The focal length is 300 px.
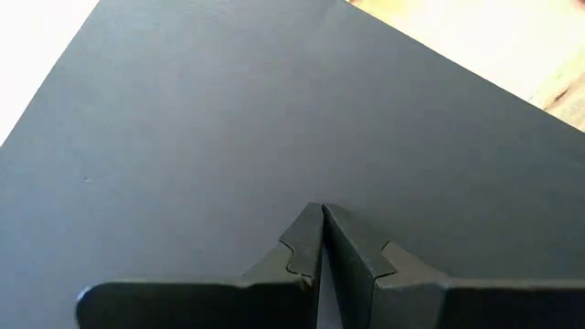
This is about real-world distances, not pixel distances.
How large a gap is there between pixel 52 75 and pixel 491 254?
0.715ft

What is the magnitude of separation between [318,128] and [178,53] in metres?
0.079

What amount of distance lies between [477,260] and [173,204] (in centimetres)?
11.5

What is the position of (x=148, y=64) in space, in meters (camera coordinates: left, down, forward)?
(0.071, -0.050, 0.144)

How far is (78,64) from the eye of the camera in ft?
0.511

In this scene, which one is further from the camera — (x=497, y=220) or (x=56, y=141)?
(x=56, y=141)

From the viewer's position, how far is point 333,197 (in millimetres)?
109

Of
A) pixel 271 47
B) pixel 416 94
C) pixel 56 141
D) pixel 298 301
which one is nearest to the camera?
pixel 298 301

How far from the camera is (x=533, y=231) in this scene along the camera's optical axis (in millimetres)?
88

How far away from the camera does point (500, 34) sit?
0.106 m

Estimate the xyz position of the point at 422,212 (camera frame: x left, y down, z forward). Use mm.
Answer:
(-42, 15, 97)

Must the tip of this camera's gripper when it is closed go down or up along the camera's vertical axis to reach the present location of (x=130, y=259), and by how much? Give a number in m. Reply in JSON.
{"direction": "down", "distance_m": 0.020}

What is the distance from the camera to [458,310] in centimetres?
3.6

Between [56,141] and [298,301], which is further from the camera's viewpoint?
[56,141]

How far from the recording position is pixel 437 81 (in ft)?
0.345

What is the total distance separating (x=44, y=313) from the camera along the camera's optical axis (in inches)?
5.22

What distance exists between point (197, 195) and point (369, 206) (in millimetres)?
70

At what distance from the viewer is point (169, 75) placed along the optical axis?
13.9 centimetres

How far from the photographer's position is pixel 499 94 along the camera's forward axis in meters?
0.099

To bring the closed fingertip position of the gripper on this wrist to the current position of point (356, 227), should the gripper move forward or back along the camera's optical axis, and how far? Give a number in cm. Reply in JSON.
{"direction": "back", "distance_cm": 2.6}

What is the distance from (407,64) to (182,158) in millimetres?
100

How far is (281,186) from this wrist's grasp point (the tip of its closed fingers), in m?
0.020

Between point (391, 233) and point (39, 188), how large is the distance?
0.167 metres

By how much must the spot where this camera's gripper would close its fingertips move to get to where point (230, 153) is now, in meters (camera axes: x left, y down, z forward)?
(0.037, -0.025, 0.014)

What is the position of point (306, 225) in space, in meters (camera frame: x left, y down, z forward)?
(-0.003, 0.017, 0.085)

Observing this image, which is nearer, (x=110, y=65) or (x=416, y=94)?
(x=416, y=94)

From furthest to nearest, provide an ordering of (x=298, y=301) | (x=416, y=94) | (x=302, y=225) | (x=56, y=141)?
1. (x=56, y=141)
2. (x=416, y=94)
3. (x=302, y=225)
4. (x=298, y=301)
